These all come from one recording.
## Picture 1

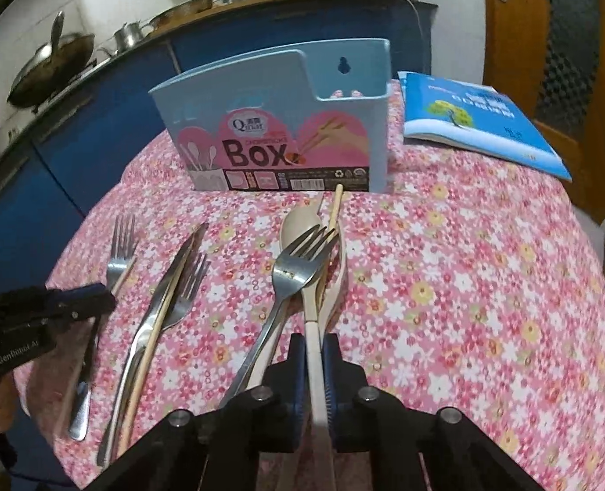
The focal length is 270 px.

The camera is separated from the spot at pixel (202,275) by seventeen centimetres.
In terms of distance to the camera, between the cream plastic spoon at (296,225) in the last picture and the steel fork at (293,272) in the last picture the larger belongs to the cream plastic spoon.
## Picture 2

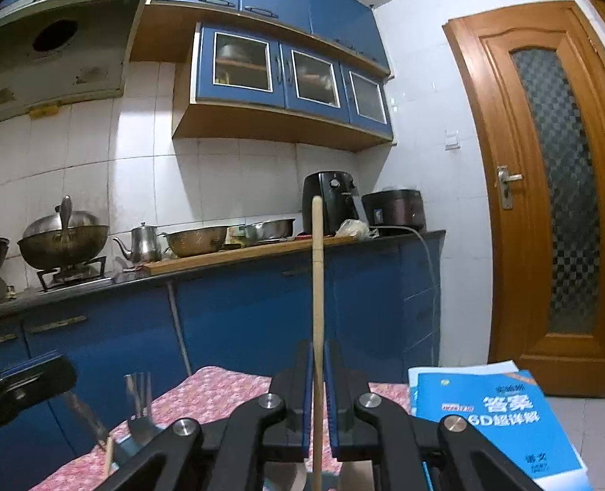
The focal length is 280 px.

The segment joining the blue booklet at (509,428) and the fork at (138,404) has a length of thirty-eight centimetres.
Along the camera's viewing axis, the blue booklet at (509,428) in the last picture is twenty centimetres out.
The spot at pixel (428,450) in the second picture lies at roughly six centimetres from the camera.
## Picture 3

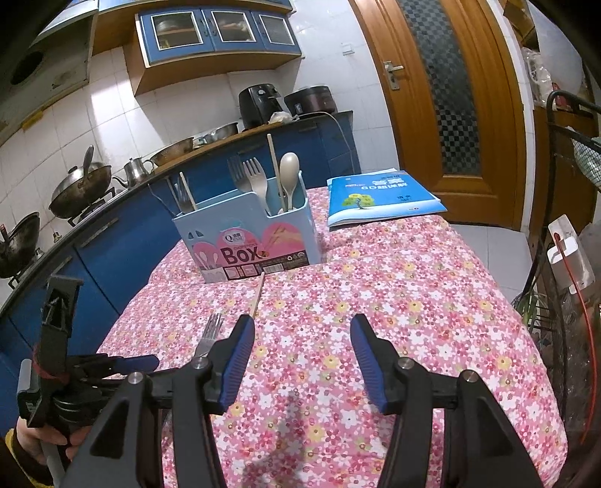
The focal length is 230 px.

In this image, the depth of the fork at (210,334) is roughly twenty-four centimetres.
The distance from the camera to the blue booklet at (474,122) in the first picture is twenty-four centimetres.
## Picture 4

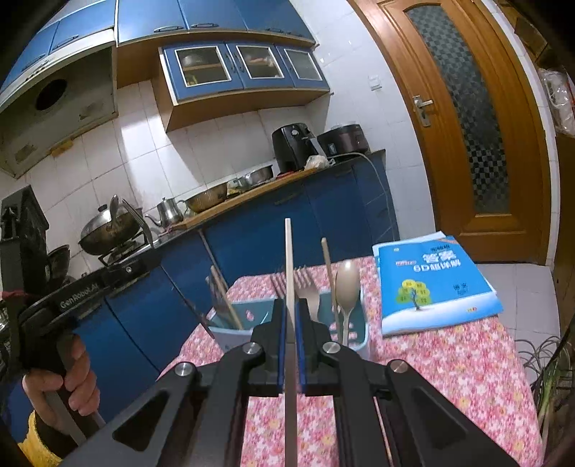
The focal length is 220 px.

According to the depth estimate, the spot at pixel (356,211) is one hundred thirteen centimetres from the camera.
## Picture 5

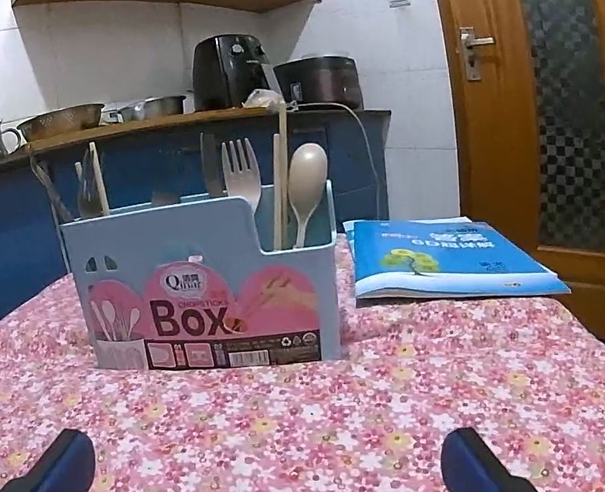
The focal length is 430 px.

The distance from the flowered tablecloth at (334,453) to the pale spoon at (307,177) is nineteen centimetres.
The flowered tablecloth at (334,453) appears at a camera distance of eighteen centimetres.
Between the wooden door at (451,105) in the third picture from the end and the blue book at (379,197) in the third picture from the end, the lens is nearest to the blue book.
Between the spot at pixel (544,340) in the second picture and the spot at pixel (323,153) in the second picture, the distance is one hundred forty-eight centimetres.
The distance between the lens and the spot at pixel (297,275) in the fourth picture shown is twenty-four centimetres.
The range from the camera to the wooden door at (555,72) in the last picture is one hundred ten centimetres.
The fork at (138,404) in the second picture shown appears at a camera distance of sixteen centimetres.
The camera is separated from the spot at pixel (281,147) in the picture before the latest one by one hundred fourteen centimetres.
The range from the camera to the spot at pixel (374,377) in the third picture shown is eight centimetres.
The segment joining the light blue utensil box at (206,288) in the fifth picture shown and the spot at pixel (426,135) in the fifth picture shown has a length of one hundred forty-two centimetres.
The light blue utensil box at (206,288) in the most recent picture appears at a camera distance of twenty-six centimetres.
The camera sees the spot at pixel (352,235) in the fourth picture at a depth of one hundred twelve centimetres.
